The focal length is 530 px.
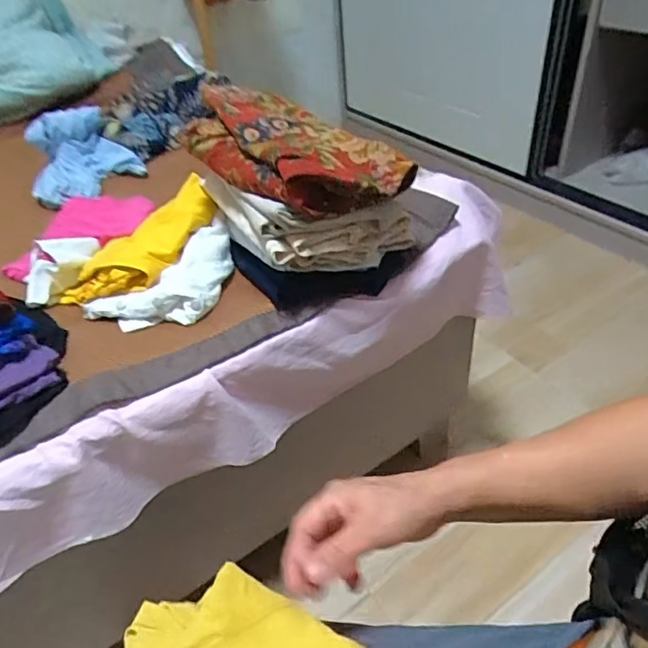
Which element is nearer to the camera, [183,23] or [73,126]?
[73,126]

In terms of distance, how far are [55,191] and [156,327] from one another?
47.8 cm

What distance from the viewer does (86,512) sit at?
0.571m

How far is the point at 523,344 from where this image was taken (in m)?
1.327

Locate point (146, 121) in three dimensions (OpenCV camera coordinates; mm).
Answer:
(-356, -406, 1074)

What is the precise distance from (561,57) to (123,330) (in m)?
1.314

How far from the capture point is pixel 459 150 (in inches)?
81.17

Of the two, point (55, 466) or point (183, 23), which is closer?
point (55, 466)

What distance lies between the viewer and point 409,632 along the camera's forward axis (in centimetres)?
43.8

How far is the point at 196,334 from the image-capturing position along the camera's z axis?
0.659 meters

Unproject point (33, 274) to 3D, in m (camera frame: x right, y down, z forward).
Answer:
(-0.393, -0.067, 0.724)

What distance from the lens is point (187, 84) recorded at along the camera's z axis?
118.6cm

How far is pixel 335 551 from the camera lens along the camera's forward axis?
38.1cm

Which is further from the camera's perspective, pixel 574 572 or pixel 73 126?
pixel 73 126

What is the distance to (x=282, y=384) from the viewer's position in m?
0.656

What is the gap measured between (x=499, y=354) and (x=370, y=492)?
3.304 ft

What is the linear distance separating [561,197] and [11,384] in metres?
1.561

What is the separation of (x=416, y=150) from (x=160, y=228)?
64.49 inches

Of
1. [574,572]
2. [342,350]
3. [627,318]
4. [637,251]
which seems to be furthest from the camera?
[637,251]

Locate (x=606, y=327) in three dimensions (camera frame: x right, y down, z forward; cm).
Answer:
(70.1, 1.0, 132.7)

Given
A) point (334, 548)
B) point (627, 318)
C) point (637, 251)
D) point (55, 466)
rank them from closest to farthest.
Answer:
point (334, 548) → point (55, 466) → point (627, 318) → point (637, 251)

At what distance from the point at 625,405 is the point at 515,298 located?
100.2cm

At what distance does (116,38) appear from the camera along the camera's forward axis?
4.952 ft
